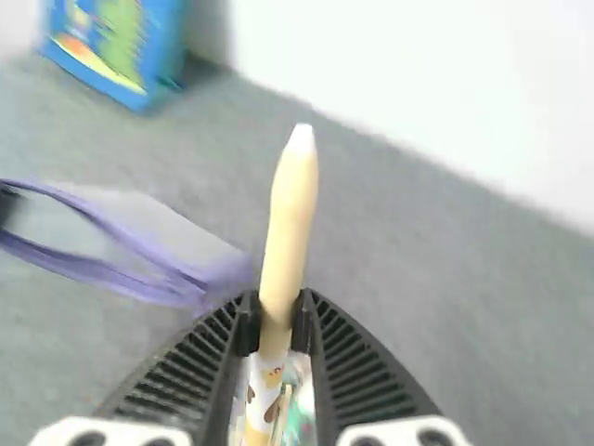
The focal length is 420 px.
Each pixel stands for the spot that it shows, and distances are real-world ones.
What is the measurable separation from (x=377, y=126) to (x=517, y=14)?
0.198m

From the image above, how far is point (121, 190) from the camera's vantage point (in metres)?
0.454

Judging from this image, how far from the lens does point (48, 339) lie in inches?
13.78

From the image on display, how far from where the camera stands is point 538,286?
412 millimetres

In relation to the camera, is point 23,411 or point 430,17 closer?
point 23,411

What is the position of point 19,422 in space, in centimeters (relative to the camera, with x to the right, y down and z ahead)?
(-21.4, 14.8, 30.9)

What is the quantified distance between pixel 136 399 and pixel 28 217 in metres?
0.424

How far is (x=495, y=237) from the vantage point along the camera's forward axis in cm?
44.7

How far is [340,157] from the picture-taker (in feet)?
1.669

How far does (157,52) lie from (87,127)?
0.410 ft

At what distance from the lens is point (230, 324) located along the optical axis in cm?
11.4

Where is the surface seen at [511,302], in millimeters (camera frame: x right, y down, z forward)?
(196, 75, 399)

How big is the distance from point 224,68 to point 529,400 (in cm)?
54.0

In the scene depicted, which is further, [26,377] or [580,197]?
[580,197]

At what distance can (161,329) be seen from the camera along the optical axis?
361mm

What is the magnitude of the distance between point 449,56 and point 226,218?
0.284m

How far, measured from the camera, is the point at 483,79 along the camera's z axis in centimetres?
42.6

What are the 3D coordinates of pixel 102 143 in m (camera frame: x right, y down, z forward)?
(-0.241, -0.095, 0.498)

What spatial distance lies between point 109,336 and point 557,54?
46.2cm

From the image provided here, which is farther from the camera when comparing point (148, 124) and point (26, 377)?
point (148, 124)

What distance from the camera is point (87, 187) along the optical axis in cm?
45.4

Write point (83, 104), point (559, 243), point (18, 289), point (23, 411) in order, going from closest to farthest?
point (23, 411) → point (18, 289) → point (559, 243) → point (83, 104)

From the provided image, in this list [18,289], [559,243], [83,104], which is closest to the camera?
[18,289]
